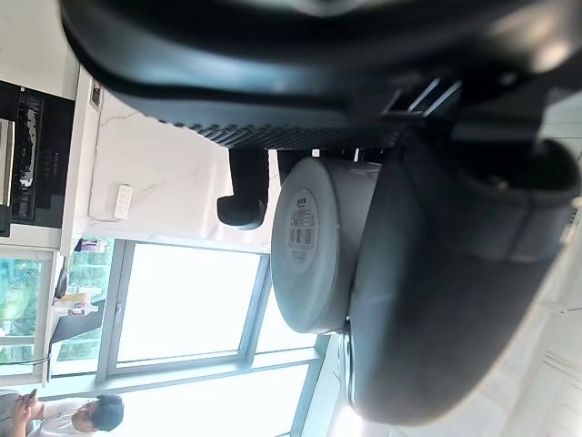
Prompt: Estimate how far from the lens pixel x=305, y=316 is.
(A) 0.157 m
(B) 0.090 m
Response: B

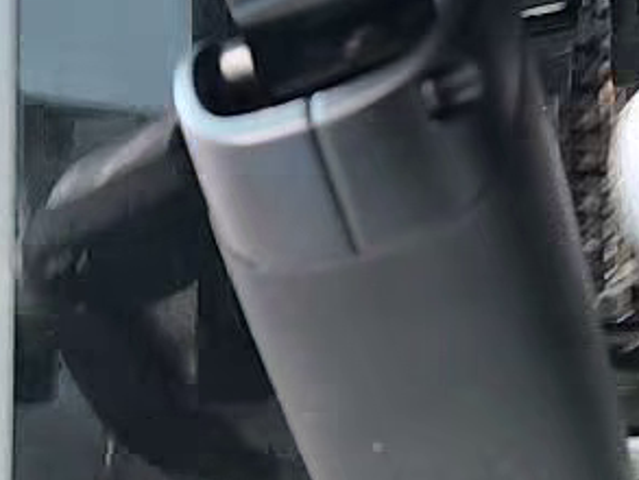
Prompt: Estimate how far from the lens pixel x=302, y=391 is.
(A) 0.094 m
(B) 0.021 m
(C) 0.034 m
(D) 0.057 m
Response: D

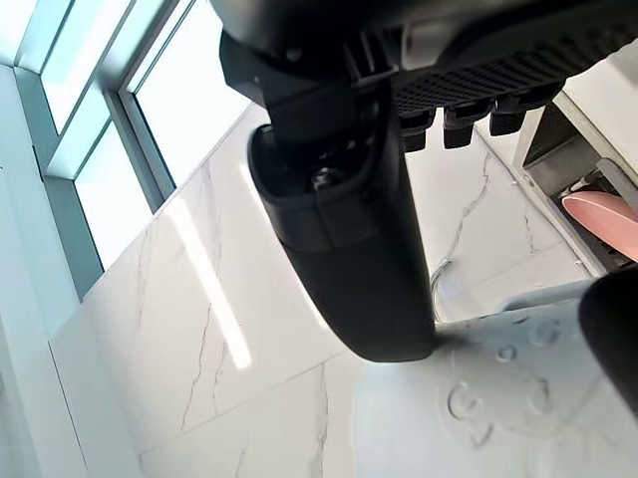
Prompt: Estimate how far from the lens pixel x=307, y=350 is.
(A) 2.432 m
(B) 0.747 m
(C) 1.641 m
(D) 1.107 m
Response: B

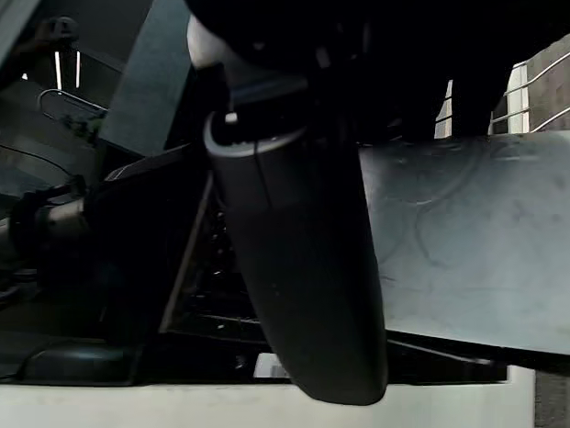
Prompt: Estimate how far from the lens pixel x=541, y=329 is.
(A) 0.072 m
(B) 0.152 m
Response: A

